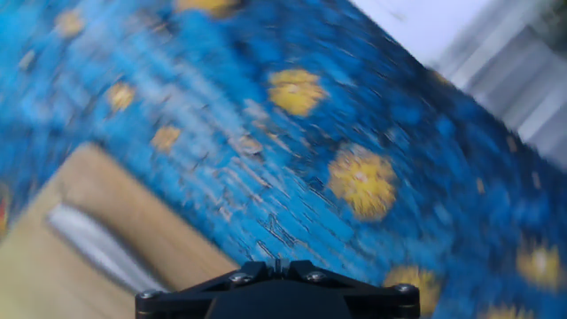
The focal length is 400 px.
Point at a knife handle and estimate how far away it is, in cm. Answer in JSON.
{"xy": [93, 241], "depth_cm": 31.7}
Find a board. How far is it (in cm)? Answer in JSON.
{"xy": [44, 266], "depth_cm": 33.6}
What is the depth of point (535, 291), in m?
0.358
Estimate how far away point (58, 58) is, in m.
0.356
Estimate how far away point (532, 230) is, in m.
0.360
